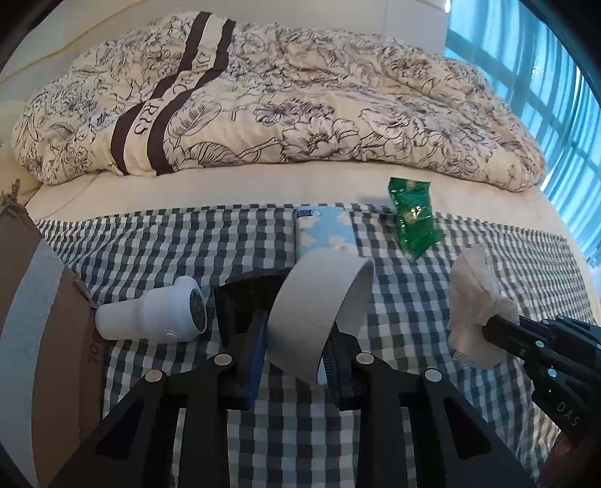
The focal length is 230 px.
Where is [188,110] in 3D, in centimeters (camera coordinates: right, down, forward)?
(-16.8, -24.0, 29.6)

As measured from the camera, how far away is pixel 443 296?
182 mm

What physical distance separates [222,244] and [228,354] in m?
0.149

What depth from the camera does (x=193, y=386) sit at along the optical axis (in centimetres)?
6.2

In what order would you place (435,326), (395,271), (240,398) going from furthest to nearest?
(395,271) > (435,326) > (240,398)

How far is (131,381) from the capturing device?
0.129 m

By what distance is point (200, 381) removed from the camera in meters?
0.064

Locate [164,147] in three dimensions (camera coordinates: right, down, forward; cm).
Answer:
(-19.3, -16.8, 28.5)

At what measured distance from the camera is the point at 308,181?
0.286 metres

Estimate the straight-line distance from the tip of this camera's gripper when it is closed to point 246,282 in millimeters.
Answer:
37

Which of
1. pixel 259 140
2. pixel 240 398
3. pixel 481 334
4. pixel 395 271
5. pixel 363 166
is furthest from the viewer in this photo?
pixel 363 166

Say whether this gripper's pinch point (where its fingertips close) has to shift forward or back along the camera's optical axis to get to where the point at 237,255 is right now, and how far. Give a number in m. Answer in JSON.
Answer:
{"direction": "forward", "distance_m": 0.075}

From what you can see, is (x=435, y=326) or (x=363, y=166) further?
(x=363, y=166)

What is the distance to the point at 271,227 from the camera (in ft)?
0.739

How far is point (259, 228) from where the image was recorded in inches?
8.86

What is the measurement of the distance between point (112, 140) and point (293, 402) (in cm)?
45.2

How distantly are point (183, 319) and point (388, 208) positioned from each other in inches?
9.24

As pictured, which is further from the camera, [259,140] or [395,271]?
[259,140]

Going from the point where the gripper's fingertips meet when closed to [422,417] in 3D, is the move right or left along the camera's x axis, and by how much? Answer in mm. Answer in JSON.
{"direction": "right", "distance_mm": 42}

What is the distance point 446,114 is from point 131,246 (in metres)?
0.566

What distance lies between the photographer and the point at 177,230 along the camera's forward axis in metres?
0.225

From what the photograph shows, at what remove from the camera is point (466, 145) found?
28.3 cm

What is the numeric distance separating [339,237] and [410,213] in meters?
0.086

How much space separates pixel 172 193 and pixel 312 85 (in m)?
0.349

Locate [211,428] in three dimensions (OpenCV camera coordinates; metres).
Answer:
(-0.021, 0.045, 0.046)

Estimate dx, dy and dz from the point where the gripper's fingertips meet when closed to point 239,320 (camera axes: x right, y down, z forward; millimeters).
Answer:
(-32, 5, 10)

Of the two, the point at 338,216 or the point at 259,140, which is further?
the point at 259,140
